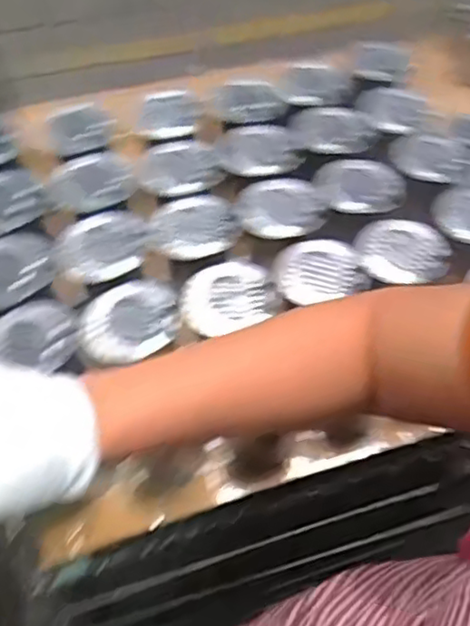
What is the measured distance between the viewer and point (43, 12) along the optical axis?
51.27 inches

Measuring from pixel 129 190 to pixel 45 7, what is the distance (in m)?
0.737

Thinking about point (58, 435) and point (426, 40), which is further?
point (426, 40)

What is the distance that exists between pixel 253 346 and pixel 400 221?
387 mm

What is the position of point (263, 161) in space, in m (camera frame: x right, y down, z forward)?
(0.035, -0.178, 0.780)

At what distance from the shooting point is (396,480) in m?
0.774

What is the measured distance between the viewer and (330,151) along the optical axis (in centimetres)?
78.8

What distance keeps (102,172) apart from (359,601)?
1.751ft

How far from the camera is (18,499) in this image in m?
0.304

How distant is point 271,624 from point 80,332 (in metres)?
0.334

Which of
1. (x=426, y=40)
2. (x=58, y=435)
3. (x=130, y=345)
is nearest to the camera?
(x=58, y=435)

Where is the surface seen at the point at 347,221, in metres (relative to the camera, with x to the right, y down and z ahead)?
(0.127, -0.102, 0.727)

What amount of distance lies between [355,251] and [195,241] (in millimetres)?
175

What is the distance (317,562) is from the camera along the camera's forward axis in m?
0.894

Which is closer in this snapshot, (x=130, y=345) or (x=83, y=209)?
(x=130, y=345)

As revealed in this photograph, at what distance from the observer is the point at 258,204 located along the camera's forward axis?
29.06 inches

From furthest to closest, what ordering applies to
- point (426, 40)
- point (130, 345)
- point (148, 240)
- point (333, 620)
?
point (426, 40) → point (148, 240) → point (130, 345) → point (333, 620)

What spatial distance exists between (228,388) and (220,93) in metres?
0.549

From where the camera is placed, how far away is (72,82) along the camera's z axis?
1.412m

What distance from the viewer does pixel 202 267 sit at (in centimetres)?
71.3

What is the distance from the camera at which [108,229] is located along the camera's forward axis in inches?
28.85

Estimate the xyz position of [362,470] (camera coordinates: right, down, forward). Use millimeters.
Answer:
(147, 181, 733)

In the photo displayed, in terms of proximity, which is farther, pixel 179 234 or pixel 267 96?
pixel 267 96
